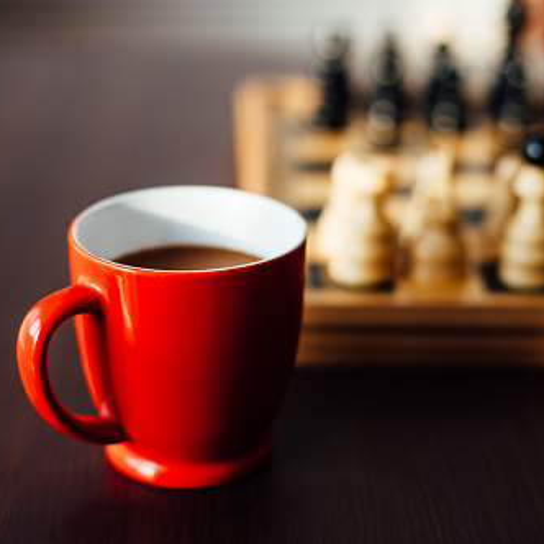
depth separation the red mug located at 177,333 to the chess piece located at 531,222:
124 mm
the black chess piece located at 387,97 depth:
805 mm
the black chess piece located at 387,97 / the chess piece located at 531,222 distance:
261 mm
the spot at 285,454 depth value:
484 mm
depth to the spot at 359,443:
490 mm
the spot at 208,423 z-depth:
453 mm
